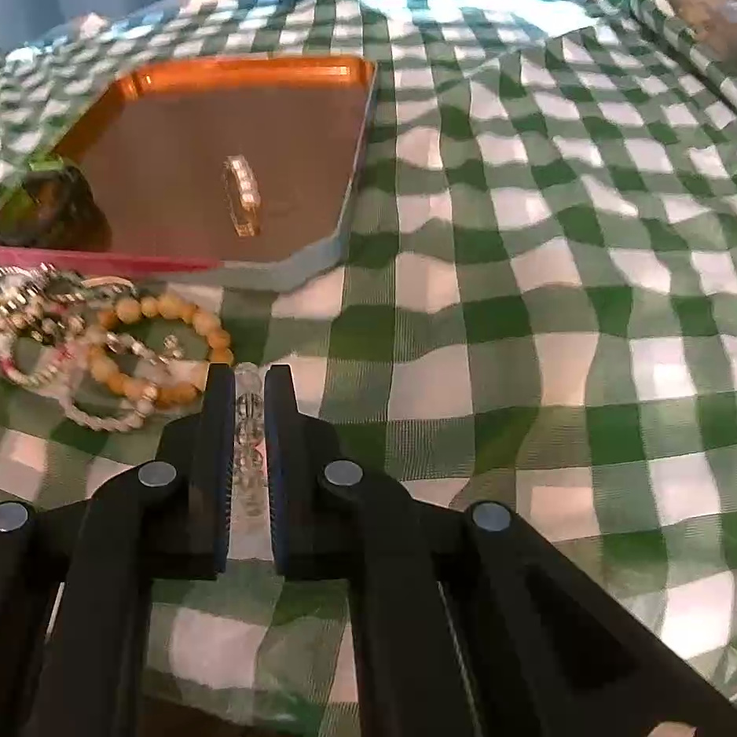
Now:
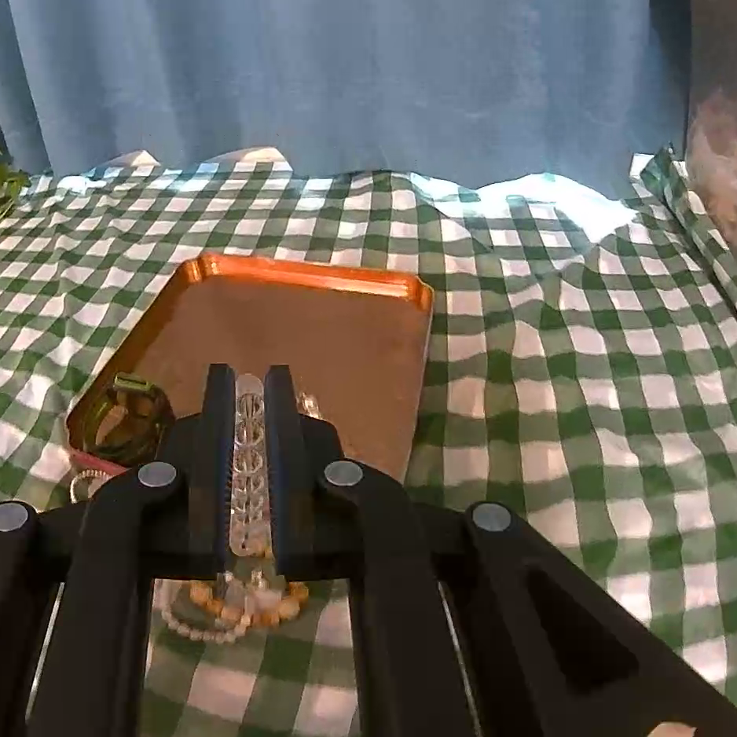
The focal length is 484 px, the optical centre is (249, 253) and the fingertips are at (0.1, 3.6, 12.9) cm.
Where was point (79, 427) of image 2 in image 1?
out of view
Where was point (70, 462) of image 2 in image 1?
out of view
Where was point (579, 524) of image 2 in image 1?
[578, 266]
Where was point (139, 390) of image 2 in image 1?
[52, 171]
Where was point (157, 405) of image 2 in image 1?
[72, 184]
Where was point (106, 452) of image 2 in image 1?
[17, 239]
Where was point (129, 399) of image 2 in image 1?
[43, 187]
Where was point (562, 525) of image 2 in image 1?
[556, 264]
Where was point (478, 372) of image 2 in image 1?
[431, 125]
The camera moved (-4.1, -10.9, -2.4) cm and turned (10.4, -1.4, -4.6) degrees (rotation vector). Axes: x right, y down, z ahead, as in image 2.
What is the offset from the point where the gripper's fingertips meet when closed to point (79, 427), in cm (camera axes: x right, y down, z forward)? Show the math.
Same point in image 1: out of view, so can't triangulate
Estimated depth ≈ 33.9 cm
Right of the camera ≈ -13.1 cm
Down from the camera ≈ 13.4 cm
From the fingertips = (right, down, depth) - fingertips = (-13.1, 13.4, 33.9) - (0.1, 3.6, 12.9) = (-13.2, 9.8, 21.0) cm
Between the fingers? no
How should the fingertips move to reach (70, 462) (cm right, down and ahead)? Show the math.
Same point in image 1: out of view, so can't triangulate
Estimated depth ≈ 32.1 cm
Right of the camera ≈ -13.4 cm
Down from the camera ≈ 15.7 cm
From the fingertips = (right, down, depth) - fingertips = (-13.4, 15.7, 32.1) - (0.1, 3.6, 12.9) = (-13.5, 12.1, 19.2) cm
Between the fingers? no
